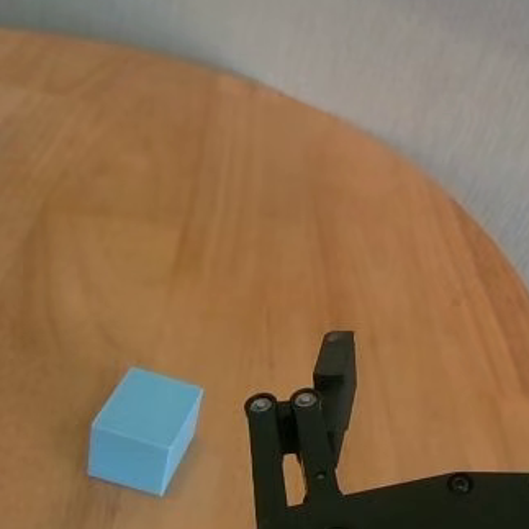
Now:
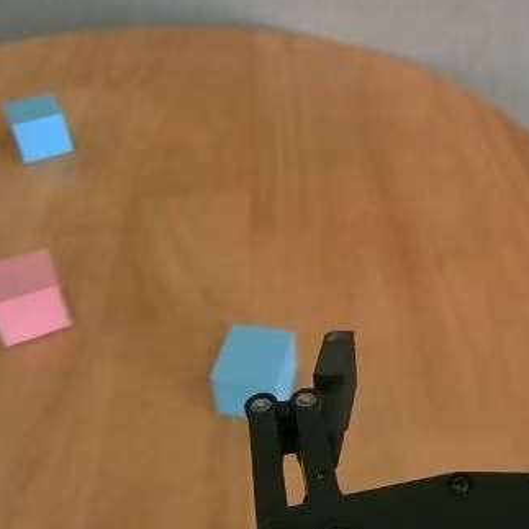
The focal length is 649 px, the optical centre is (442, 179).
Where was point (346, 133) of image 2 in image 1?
[295, 190]
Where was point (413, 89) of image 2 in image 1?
[371, 162]
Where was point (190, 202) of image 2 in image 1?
[110, 226]
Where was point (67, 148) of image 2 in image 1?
out of view
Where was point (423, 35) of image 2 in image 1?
[391, 111]
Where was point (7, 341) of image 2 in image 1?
out of view
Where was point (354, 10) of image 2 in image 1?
[326, 73]
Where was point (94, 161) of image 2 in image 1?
[10, 161]
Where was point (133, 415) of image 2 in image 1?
out of view
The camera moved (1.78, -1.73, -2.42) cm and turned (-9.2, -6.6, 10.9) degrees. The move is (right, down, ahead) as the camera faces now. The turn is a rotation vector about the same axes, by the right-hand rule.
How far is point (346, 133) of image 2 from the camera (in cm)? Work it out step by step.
Same point in image 1: (295, 190)
Lens distortion: small
Corrected for the turn = (295, 190) rotated by (9.2, 6.6, -10.9) degrees = (366, 107)
Shift in y = 107 - 133 = -26 px
Pixels from centre = 107 - 179 = -72 px
Depth = (focal length * move down - pixels from centre * move ahead) / shift = (649 * (-1.73) - (-72) * (-2.42)) / (-26) = (-1122.77 - 174.24) / (-26) = -1297.01 / (-26) = 49.9 cm
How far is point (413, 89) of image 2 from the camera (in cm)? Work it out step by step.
Same point in image 1: (371, 162)
Lens distortion: small
Corrected for the turn = (371, 162) rotated by (9.2, 6.6, -10.9) degrees = (433, 64)
Shift in y = 64 - 89 = -25 px
Pixels from centre = 64 - 179 = -115 px
Depth = (focal length * move down - pixels from centre * move ahead) / shift = (649 * (-1.73) - (-115) * (-2.42)) / (-25) = (-1122.77 - 278.3) / (-25) = -1401.07 / (-25) = 56.0 cm
